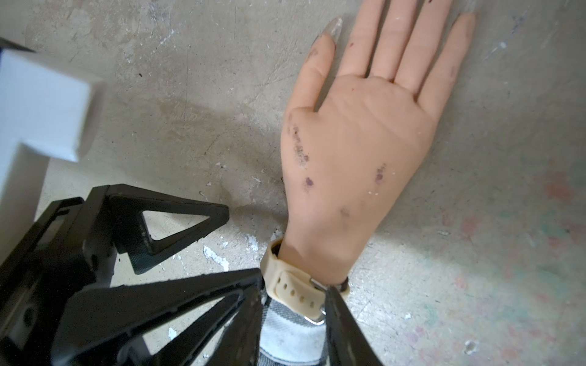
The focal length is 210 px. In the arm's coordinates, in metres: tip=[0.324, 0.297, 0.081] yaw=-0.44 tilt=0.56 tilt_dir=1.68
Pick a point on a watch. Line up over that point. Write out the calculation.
Watch: pixel (291, 287)
Spot straight below the gripper: (303, 281)
Error right in the picture ~ -0.006 m
Error up in the picture ~ -0.004 m
Picture right, in the arm's axes = (cos(yaw), sin(yaw)) = (cos(-0.44), sin(-0.44)) = (0.905, -0.426)
Picture up, in the arm's axes = (-sin(yaw), cos(yaw)) = (0.426, 0.905)
Move = error right * picture right + error up * picture up = -0.006 * (0.905, -0.426) + (-0.004) * (0.426, 0.905) = (-0.007, -0.001) m
Target = tip + move = (0.324, 0.297) + (-0.007, -0.001) = (0.317, 0.296) m
Length of the move = sqrt((-0.007)**2 + (-0.001)**2) = 0.007 m
Lined up before moving (within 0.02 m)? 0.007 < 0.02, so yes
